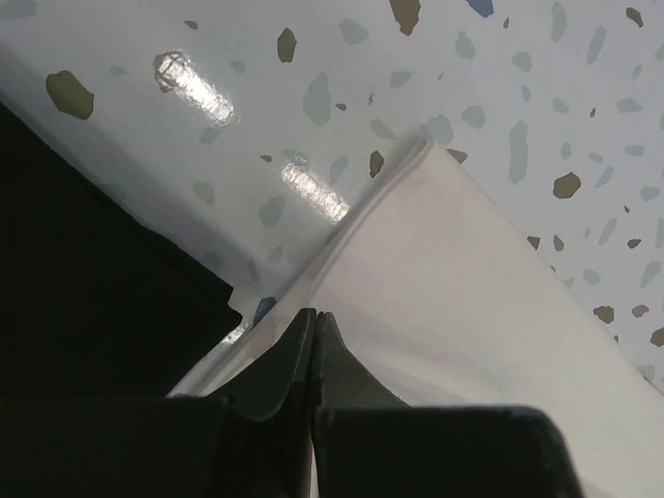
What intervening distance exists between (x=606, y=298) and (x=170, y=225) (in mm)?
257

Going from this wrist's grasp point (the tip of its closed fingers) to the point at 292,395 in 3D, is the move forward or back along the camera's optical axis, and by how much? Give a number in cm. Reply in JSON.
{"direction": "back", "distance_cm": 7.2}

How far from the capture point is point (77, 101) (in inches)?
6.26

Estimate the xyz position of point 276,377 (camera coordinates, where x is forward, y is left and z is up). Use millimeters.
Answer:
(85, 13, -26)

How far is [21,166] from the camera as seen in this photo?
0.430ft

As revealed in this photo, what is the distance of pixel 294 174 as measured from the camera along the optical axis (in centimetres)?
18.7

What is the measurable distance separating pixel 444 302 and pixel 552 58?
141mm

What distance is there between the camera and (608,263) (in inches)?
9.70

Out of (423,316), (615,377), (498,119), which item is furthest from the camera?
(615,377)

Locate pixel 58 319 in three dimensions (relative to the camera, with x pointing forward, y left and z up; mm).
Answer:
(143, 100, -24)

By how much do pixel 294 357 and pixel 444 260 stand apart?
0.15 metres

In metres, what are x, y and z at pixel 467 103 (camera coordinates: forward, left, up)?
(0.202, -0.065, 0.075)

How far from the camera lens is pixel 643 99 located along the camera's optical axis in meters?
0.23

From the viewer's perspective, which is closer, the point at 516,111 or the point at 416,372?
the point at 516,111

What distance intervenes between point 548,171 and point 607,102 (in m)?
0.05

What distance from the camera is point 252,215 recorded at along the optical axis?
0.19 meters

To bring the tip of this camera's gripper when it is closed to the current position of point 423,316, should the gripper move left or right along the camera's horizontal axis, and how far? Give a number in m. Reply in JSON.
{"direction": "right", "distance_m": 0.056}

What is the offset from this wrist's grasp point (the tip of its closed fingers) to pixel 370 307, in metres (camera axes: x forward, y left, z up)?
(0.072, -0.026, -0.006)

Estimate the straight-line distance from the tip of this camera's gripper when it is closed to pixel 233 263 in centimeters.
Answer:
6.0

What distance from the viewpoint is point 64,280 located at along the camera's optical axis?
139mm

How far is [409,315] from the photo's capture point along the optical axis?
22.6 centimetres

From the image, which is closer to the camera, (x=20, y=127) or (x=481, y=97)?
(x=20, y=127)

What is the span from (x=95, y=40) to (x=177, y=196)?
0.07 meters

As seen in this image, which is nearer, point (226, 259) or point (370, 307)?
point (226, 259)

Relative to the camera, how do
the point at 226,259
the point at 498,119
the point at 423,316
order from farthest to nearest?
1. the point at 423,316
2. the point at 498,119
3. the point at 226,259

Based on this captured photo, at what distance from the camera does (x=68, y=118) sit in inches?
6.28

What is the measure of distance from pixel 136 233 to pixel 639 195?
0.900ft
